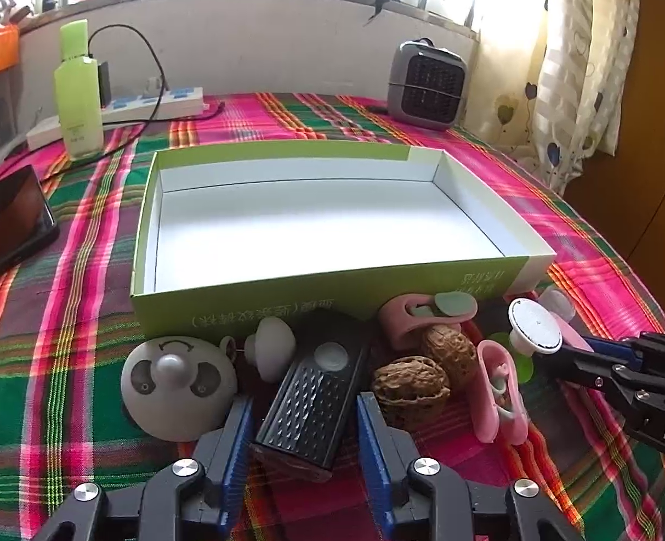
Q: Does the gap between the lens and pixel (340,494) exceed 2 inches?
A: Yep.
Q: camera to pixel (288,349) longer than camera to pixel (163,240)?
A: Nope.
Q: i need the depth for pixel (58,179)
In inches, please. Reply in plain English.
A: In this image, the depth of pixel (58,179) is roughly 9.3 inches.
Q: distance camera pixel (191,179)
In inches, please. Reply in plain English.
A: The z-distance from the camera to pixel (191,179) is 9.0 inches.
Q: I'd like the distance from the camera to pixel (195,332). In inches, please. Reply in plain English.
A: In this image, the depth of pixel (195,332) is roughly 5.3 inches.
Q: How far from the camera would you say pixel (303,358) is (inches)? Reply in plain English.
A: The camera sees pixel (303,358) at a depth of 4.4 inches.
